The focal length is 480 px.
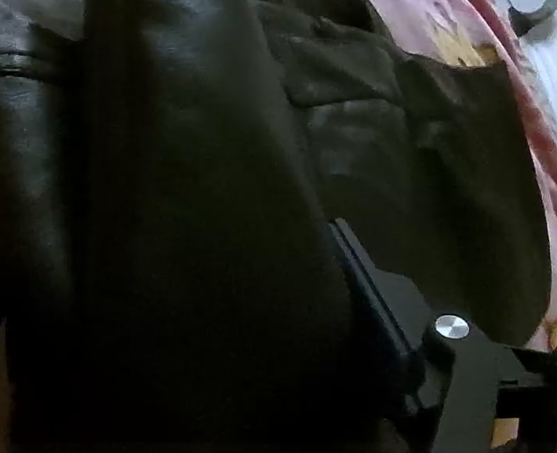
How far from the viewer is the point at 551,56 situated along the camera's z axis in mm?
1442

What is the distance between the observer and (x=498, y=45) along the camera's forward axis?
2.067 feet

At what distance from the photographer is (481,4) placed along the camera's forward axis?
67.7cm

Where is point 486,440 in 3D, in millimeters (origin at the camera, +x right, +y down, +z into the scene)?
(31, 32, 60)

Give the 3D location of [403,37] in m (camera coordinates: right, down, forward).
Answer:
(0.132, -0.180, 0.450)

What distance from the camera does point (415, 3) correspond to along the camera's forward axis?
508mm

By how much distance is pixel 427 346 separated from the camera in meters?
0.081

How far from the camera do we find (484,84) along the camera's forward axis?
0.389 meters

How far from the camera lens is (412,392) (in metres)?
0.077

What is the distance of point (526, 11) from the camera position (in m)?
1.437

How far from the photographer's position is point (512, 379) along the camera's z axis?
0.251 feet
